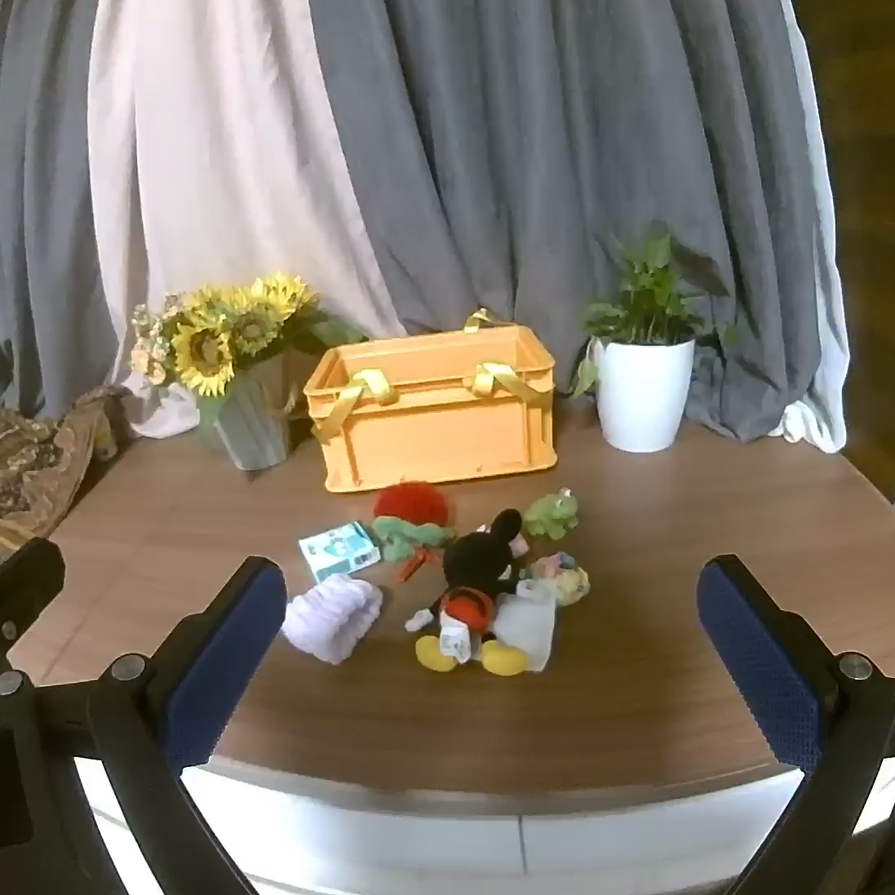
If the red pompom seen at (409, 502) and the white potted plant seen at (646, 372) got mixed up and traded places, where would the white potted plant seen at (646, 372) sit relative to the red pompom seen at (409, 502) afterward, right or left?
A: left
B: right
A
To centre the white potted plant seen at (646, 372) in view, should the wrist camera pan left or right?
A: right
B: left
A
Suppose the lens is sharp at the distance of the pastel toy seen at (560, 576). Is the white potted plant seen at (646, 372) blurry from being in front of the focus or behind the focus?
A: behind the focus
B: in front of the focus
A
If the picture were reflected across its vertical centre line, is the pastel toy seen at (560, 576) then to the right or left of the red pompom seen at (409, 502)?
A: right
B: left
B
